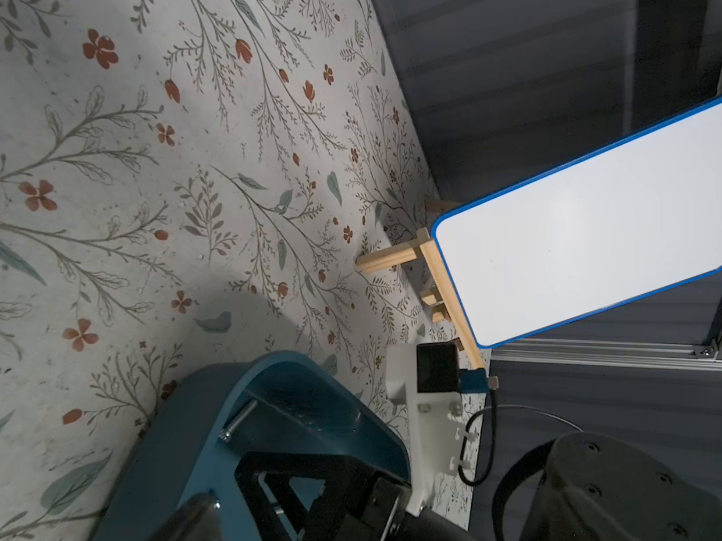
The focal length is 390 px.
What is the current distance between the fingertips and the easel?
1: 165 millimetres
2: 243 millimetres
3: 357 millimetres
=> 3: 357 millimetres
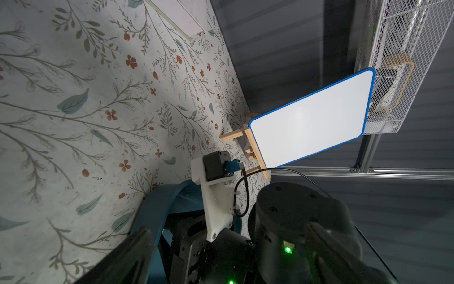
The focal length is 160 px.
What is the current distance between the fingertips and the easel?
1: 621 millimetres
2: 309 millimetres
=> 2: 309 millimetres
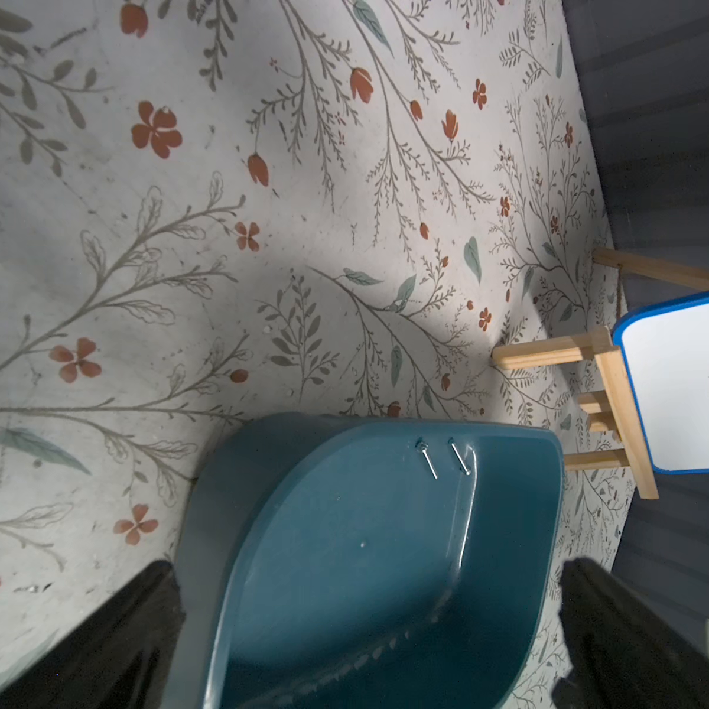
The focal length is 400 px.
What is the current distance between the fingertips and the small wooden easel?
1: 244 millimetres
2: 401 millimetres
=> 1: 244 millimetres
